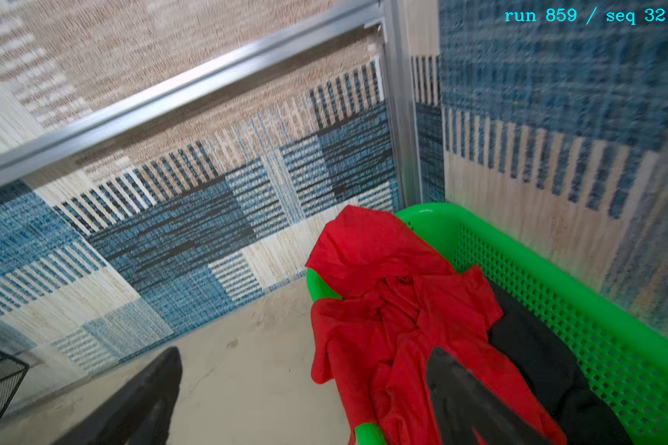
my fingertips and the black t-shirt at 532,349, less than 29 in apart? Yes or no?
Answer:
Yes
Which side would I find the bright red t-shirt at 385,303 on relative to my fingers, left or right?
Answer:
Right
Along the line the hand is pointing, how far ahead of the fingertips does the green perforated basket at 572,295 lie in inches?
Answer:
Approximately 5 in
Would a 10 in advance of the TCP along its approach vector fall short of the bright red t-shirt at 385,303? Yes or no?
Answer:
No
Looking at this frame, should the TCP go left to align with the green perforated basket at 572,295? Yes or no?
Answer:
No
